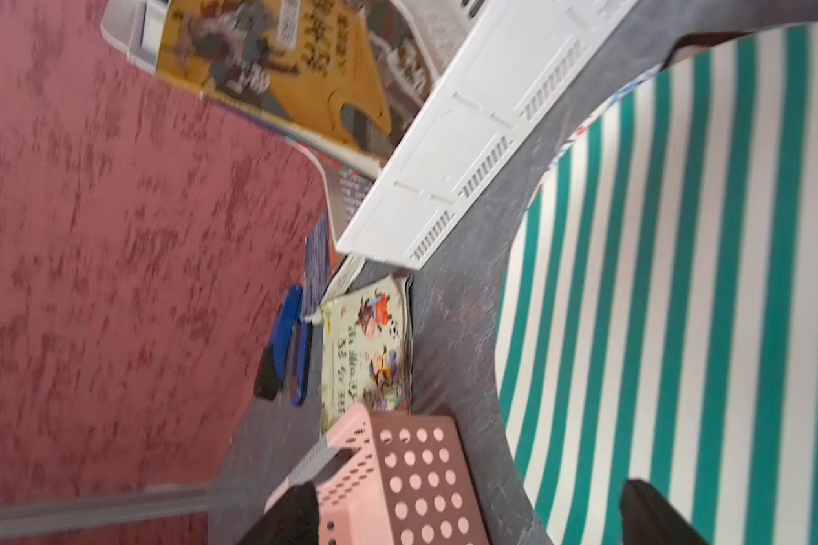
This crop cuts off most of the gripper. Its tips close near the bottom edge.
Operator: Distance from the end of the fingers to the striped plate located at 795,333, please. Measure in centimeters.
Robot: About 14.5 centimeters.
